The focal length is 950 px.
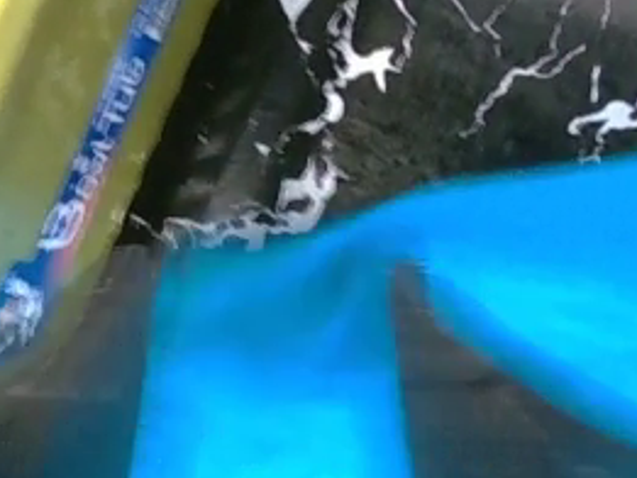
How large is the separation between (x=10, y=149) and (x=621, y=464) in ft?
0.529

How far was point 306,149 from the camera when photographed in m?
0.329

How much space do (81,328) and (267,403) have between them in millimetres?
221

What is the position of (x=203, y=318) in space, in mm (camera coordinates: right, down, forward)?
(-40, 27, 335)

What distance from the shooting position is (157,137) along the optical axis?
340 mm

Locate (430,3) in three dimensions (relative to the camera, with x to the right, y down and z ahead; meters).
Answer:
(0.038, -0.080, 0.319)

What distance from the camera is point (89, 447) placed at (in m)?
0.116

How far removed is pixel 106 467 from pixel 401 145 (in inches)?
8.33

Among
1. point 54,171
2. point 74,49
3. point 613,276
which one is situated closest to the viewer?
point 74,49

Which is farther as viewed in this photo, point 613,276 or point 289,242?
point 289,242

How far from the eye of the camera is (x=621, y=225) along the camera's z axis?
1.006 feet

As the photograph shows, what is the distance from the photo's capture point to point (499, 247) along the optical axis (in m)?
0.314

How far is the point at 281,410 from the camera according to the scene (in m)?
0.330

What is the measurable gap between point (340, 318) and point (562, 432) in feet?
0.779

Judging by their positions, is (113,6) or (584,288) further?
(584,288)

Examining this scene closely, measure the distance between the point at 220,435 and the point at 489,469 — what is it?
249 millimetres

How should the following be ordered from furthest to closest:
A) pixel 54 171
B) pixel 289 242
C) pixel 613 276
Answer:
pixel 289 242 → pixel 613 276 → pixel 54 171

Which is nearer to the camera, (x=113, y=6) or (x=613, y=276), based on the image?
(x=113, y=6)

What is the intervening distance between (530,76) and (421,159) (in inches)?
1.78

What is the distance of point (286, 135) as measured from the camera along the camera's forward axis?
1.084ft

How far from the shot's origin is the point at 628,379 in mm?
310

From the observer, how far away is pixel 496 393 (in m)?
0.095

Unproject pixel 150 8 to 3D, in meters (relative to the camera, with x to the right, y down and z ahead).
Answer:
(-0.045, -0.062, 0.249)
